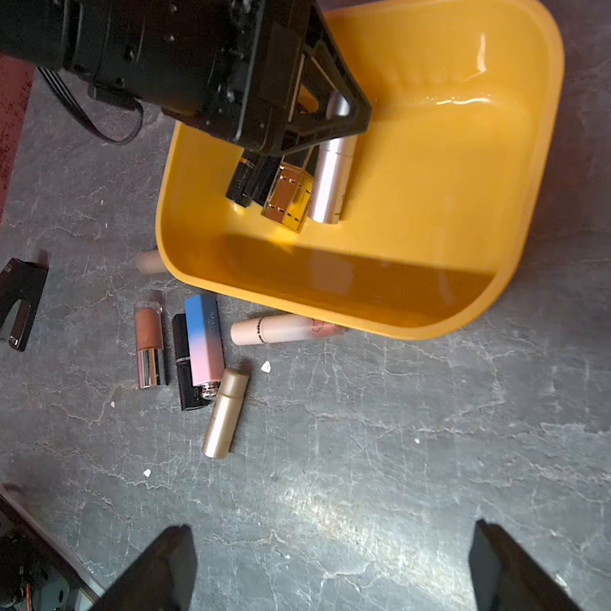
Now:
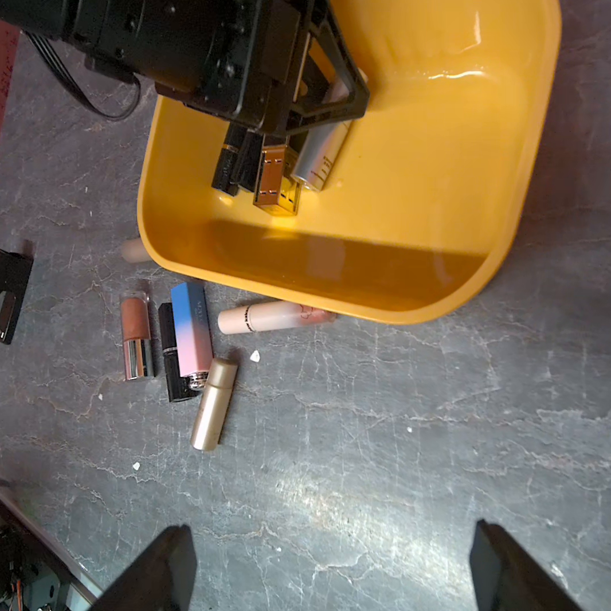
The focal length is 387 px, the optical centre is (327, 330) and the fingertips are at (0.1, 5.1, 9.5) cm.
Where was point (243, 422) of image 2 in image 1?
[253, 431]
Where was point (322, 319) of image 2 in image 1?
[333, 332]
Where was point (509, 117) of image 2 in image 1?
[515, 141]
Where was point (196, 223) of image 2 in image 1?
[210, 237]
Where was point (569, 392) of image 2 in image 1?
[572, 406]
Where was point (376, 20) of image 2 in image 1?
[384, 49]
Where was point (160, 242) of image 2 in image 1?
[175, 255]
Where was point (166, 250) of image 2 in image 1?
[181, 263]
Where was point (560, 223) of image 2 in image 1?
[563, 243]
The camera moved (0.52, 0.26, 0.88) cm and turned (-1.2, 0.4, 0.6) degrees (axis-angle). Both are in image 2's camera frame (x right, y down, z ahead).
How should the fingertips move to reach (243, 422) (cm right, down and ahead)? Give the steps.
In image 1: (253, 431)
Lens distortion: small
With the camera's turn undone = (253, 431) rotated by (1.2, -0.4, -0.6) degrees = (252, 423)
Shift in x = 252 - 243 = 9 px, too small to triangulate
Estimated depth ~ 29.6 cm
Right of the camera ~ -6.5 cm
Down from the camera ~ 6.6 cm
Offset = (right, down, depth) - fingertips = (-6.5, 6.6, 29.6) - (0.1, 5.1, 9.5) = (-6.6, 1.5, 20.1) cm
If I closed now, would that point be between the fingertips? no
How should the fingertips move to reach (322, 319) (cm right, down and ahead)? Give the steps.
In image 1: (333, 332)
Lens distortion: small
With the camera's turn undone = (333, 332) rotated by (1.2, -0.4, -0.6) degrees = (330, 324)
Shift in x = 330 - 322 = 8 px, too small to triangulate
Estimated depth ~ 25.8 cm
Right of the camera = (x - centre x) * depth / focal length = (322 - 327) * 25.8 / 387 = -0.3 cm
Down from the camera = (y - centre y) * depth / focal length = (319 - 330) * 25.8 / 387 = -0.7 cm
Offset = (right, down, depth) - fingertips = (-0.3, -0.7, 25.8) - (0.1, 5.1, 9.5) = (-0.4, -5.8, 16.3) cm
If I closed now, would that point be between the fingertips? no
